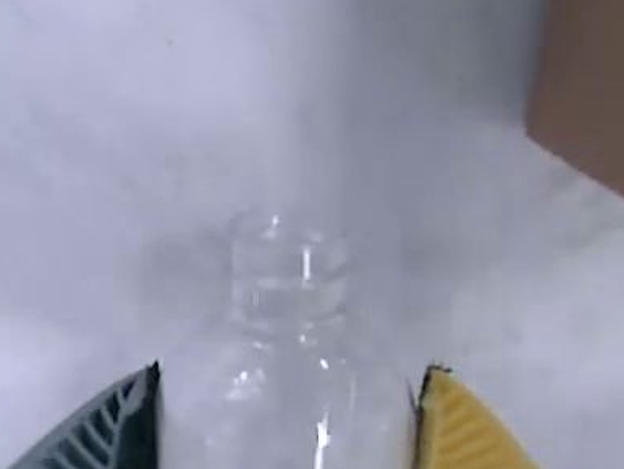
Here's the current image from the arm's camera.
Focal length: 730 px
### Estimate the camera's range to the spot at (493, 198).
Roughly 135 mm.

### Depth to the spot at (233, 92), please.
The camera is 125 mm from the spot at (233, 92).

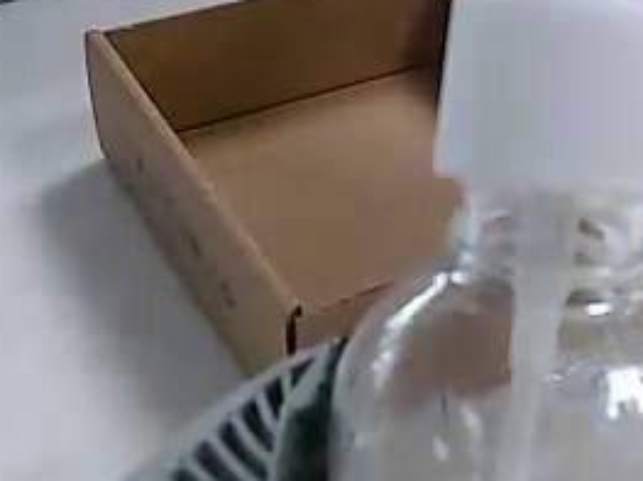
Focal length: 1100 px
### Estimate the camera's range to the spot at (343, 203).
Roughly 395 mm.

### Depth to the spot at (125, 360), please.
The camera is 342 mm from the spot at (125, 360).

